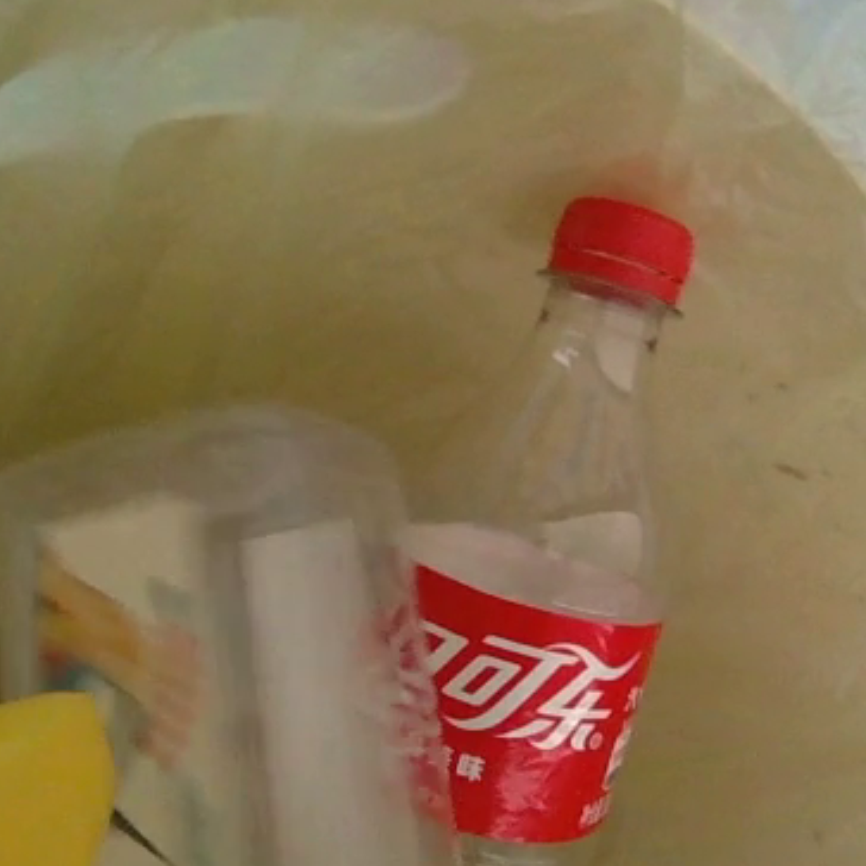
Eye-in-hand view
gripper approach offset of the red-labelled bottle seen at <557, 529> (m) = 0.087
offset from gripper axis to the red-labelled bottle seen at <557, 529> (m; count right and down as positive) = [0.007, 0.034]
